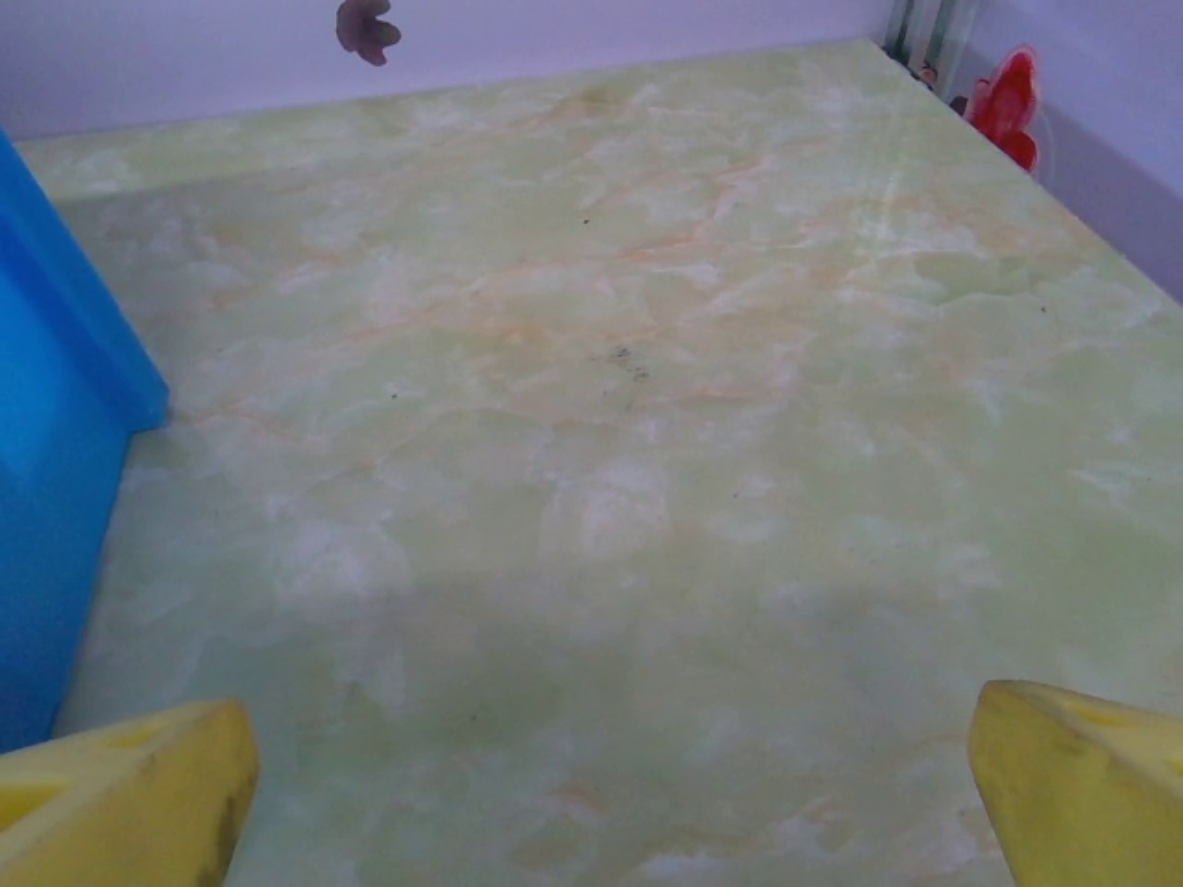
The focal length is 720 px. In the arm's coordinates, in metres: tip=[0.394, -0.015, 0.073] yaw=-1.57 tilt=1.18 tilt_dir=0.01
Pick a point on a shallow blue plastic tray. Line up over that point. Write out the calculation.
Shallow blue plastic tray: at (80, 383)
Spot straight below the gripper: (620, 852)
Gap right in the image ~ -0.141 m
Gap up in the image ~ 0.107 m
Image right, in the arm's axes = (cos(yaw), sin(yaw)) = (cos(-1.57), sin(-1.57)) = (0.001, -1.000)
Image up, in the arm's axes = (-sin(yaw), cos(yaw)) = (1.000, 0.001)
Move = gap right * image right + gap up * image up = -0.141 * (0.001, -1.000) + 0.107 * (1.000, 0.001) = (0.107, 0.141) m
New position = tip + move = (0.394, -0.015) + (0.107, 0.141) = (0.501, 0.126) m
Length of the move = sqrt(0.107**2 + 0.141**2) = 0.177 m
Lined up before the move (within 0.02 m)? 0.177 >= 0.02, so no
